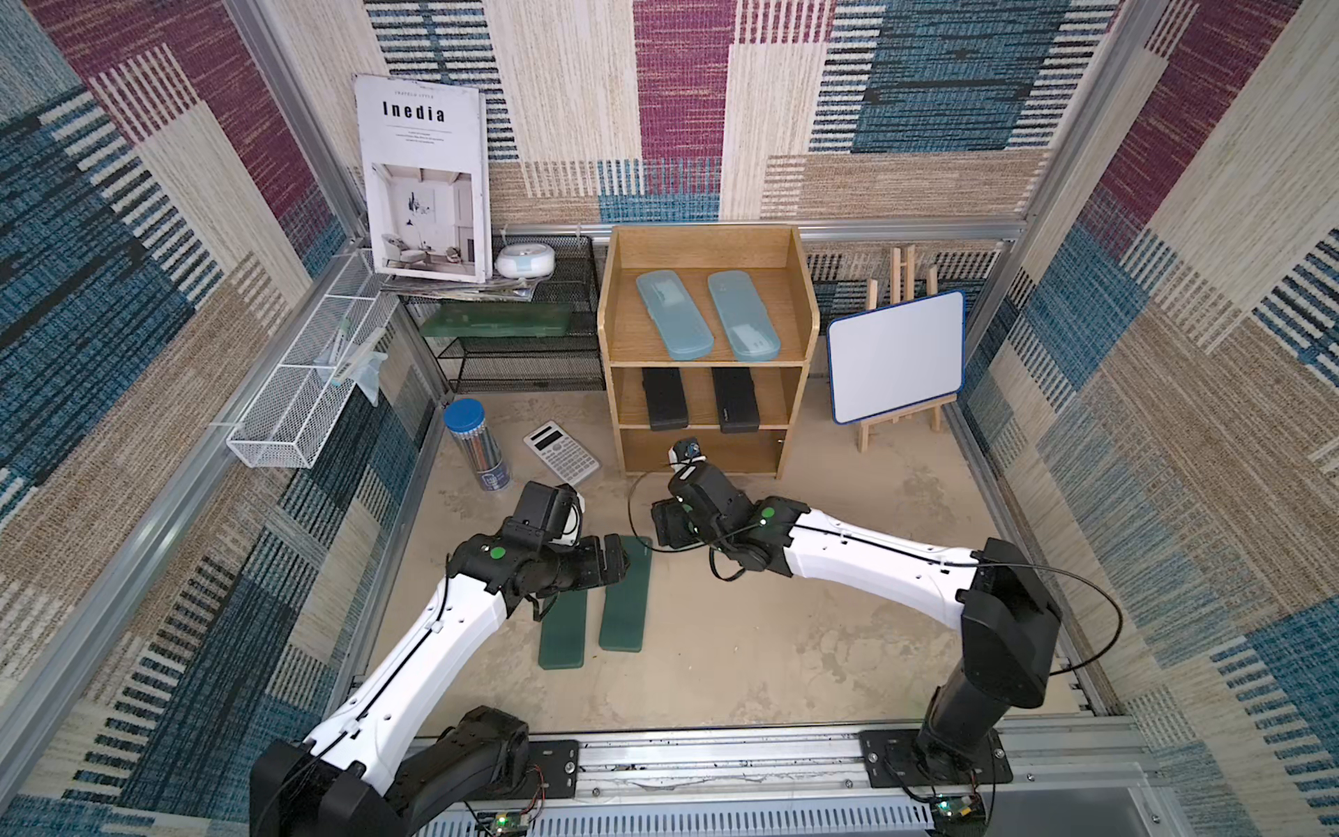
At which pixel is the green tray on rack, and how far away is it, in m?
(450, 318), 1.009 m
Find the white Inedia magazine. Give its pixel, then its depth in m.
(427, 143), 0.772 m
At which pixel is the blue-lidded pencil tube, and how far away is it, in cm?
(466, 417), 90.8 cm
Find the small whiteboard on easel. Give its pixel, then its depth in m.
(883, 360), 1.005 m
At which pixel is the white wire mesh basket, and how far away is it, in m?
(289, 421), 0.719 m
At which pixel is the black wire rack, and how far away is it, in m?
(466, 363), 1.183 m
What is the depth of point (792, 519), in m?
0.591
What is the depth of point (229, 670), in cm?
67.3
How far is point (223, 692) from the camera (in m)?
0.663
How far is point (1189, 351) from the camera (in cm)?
67.8
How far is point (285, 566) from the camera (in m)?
0.772
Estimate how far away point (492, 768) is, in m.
0.620
